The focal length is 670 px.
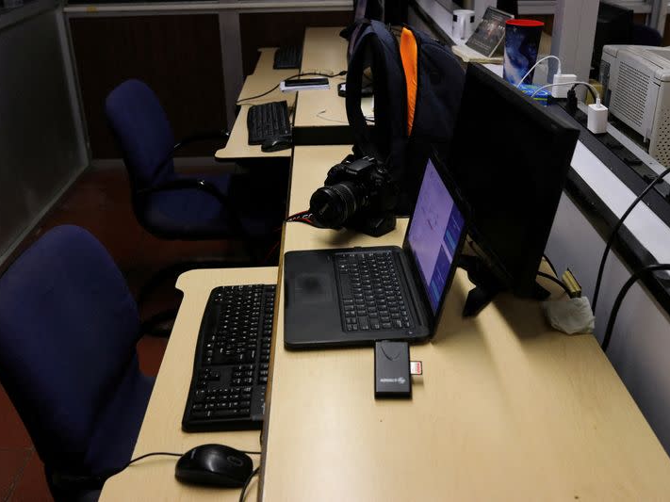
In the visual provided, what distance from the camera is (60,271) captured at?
1.44m

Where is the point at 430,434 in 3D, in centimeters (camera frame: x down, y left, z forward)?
(29, -15, 106)

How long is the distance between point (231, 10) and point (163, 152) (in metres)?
1.74

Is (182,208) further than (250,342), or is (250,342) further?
(182,208)

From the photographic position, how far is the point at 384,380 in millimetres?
1151

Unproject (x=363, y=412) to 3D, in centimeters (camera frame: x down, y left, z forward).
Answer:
(27, -5, 111)

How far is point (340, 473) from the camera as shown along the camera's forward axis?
3.29 ft

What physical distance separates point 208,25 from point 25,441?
287 cm

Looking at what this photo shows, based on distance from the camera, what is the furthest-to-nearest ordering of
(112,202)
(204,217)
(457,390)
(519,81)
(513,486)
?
(112,202) → (204,217) → (519,81) → (457,390) → (513,486)

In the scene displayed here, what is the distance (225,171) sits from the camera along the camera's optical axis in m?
4.41

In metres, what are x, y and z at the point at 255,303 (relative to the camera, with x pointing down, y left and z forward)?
(0.13, 0.20, 1.69)

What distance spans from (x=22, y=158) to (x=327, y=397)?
2.95 meters

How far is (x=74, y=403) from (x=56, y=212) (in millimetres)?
2733

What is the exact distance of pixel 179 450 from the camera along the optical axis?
1300 millimetres

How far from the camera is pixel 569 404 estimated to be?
3.67 feet

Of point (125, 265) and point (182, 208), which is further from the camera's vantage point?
point (125, 265)

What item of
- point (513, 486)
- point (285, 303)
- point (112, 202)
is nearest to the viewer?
point (513, 486)

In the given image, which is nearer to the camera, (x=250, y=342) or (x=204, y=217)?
(x=250, y=342)

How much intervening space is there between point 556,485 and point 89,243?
1122mm

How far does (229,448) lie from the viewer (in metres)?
1.20

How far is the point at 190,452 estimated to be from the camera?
121 centimetres

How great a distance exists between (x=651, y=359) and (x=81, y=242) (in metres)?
1.22

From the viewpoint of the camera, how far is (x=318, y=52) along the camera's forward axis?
364cm
